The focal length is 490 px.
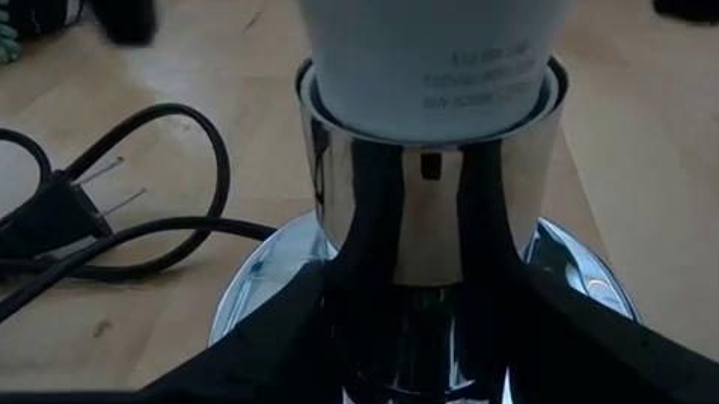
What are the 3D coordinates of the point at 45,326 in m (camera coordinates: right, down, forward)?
(-0.095, 0.038, 0.149)

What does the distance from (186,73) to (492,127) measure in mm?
227

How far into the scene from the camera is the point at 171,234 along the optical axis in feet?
0.569

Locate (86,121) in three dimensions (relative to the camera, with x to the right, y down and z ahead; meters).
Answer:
(-0.125, -0.037, 0.227)

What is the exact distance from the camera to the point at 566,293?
87 mm

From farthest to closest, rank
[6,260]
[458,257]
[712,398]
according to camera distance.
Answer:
[6,260] → [458,257] → [712,398]

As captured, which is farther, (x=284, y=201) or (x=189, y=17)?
(x=189, y=17)

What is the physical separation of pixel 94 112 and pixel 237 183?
98 millimetres

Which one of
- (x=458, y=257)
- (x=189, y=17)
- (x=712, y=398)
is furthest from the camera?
(x=189, y=17)

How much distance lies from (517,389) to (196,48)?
0.842 feet

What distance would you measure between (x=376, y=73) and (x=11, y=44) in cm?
30.8

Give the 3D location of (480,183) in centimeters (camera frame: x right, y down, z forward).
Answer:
(1.8, -0.3, 7.1)

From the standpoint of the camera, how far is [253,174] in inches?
7.45

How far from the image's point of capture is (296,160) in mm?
194

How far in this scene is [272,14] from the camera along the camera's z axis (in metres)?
0.317

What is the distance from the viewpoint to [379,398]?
0.093 meters

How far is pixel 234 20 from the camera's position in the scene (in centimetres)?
31.4

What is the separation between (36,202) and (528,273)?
6.39 inches

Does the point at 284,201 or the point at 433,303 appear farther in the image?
the point at 284,201

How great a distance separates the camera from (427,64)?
62 millimetres

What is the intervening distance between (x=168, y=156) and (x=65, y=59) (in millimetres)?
134

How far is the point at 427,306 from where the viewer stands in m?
0.083

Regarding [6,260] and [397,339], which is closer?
[397,339]
